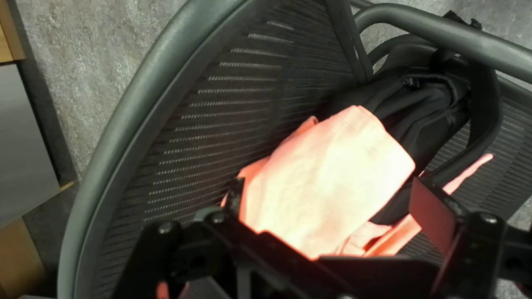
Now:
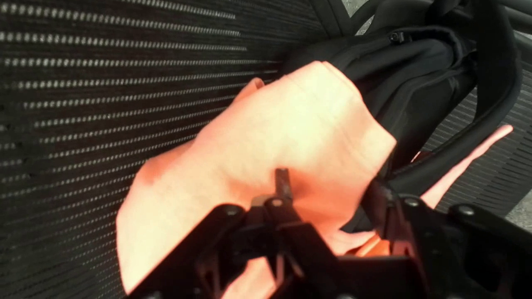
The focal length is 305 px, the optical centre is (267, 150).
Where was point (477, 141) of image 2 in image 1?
[466, 164]
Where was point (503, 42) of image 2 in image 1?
[489, 88]
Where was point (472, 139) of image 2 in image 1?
[462, 163]
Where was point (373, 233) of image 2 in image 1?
[390, 227]
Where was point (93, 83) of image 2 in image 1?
[234, 123]
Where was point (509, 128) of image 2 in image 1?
[490, 155]
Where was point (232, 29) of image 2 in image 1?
[303, 86]
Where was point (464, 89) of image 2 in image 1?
[460, 122]
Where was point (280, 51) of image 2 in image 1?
[326, 96]
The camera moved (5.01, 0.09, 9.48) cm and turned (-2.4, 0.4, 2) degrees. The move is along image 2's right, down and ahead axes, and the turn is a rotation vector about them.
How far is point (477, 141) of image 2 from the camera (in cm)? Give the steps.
Same point in image 1: (466, 164)
Lens distortion: small
Corrected for the turn = (466, 164) rotated by (2.4, -0.4, -2) degrees = (463, 144)
Shift in x = 463 - 477 = -14 px
Pixels from centre = 463 - 267 = 196 px
Depth = (focal length * move right - pixels from centre * move ahead) / shift = (305 * 5.01 - 196 * 9.48) / (-14) = (1528.05 - 1858.08) / (-14) = -330.03 / (-14) = 23.6 cm
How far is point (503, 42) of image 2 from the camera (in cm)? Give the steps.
Same point in image 1: (489, 88)
Lens distortion: small
Corrected for the turn = (489, 88) rotated by (2.4, -0.4, -2) degrees = (485, 67)
Shift in y = 67 - 42 = 25 px
Pixels from centre = 67 - 150 = -83 px
Depth = (focal length * move down - pixels from centre * move ahead) / shift = (305 * 0.09 - (-83) * 9.48) / 25 = (27.45 - (-786.84)) / 25 = 814.29 / 25 = 32.6 cm
